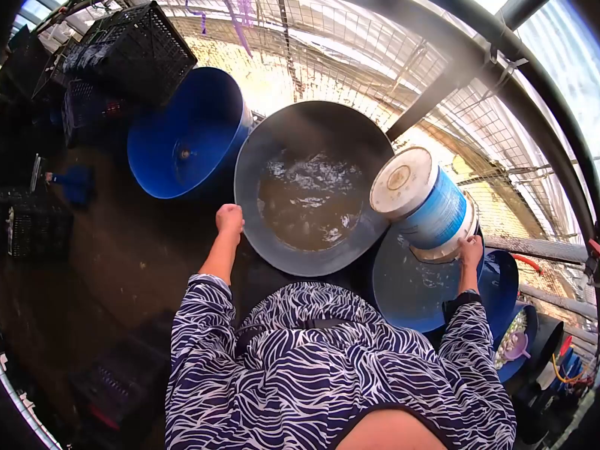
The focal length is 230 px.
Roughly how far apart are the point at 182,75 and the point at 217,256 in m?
0.85

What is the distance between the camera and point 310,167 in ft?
3.55

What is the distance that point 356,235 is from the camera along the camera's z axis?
1.07 metres

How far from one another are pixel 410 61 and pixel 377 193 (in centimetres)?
103.3

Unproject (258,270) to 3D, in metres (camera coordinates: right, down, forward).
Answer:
(-0.133, 0.146, 0.719)

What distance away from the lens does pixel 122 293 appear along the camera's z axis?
1.13 m

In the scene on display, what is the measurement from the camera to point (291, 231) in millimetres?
1111

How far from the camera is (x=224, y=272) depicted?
397mm

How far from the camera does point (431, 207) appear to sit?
19.73 inches

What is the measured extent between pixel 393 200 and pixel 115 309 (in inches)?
70.05

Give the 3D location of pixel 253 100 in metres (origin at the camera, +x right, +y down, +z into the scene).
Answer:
(-0.252, -0.680, 1.099)

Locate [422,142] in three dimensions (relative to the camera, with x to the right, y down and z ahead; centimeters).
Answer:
(108.8, -72.3, 172.8)

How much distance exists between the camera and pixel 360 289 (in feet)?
2.44

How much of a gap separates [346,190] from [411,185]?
58.6cm

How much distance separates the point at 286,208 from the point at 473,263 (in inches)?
32.95

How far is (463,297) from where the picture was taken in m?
0.39

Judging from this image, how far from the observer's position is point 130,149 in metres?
0.78
